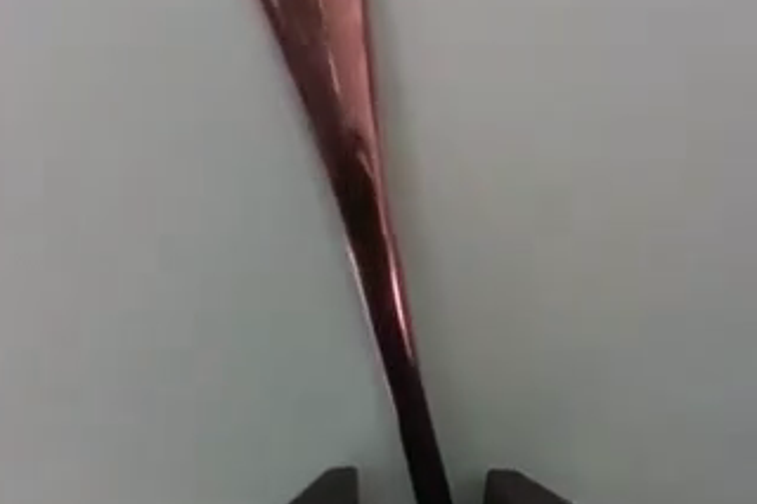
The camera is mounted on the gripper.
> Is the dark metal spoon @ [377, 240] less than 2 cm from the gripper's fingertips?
nope
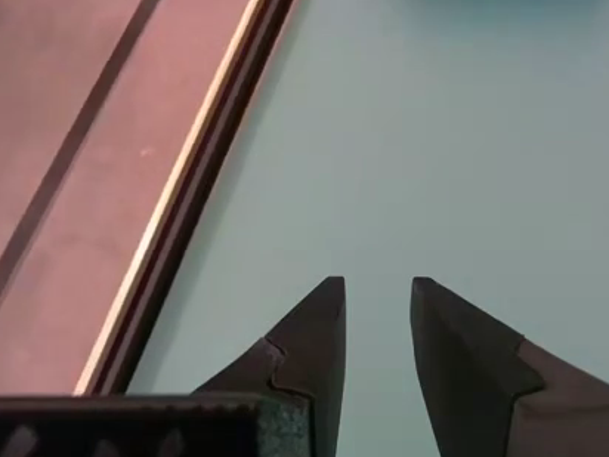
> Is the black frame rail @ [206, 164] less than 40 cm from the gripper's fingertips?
yep
